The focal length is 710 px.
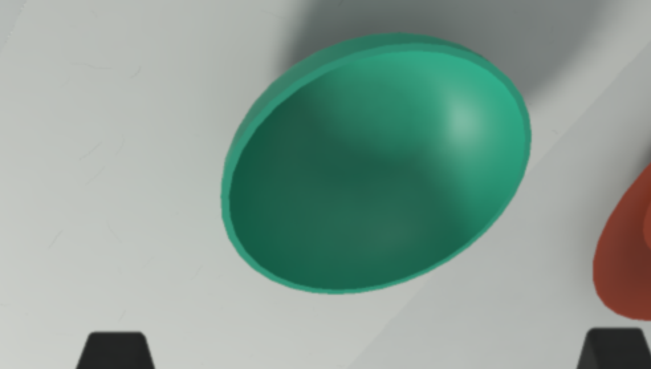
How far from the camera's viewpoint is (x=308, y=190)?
31.2 cm

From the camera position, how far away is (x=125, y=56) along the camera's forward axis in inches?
10.07

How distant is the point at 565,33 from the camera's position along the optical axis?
29.7cm

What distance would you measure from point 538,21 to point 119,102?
0.17 meters

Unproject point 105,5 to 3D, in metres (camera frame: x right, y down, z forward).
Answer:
(-0.073, -0.060, 0.242)

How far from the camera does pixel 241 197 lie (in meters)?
0.28

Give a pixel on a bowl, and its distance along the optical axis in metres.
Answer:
[373,163], 0.313 metres

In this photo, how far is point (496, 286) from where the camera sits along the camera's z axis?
40.6 cm

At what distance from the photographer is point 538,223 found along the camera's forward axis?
37.8 cm

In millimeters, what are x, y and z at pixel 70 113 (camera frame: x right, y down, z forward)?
(-92, -26, 266)

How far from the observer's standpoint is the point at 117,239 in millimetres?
311

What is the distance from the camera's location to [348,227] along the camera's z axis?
1.054 feet
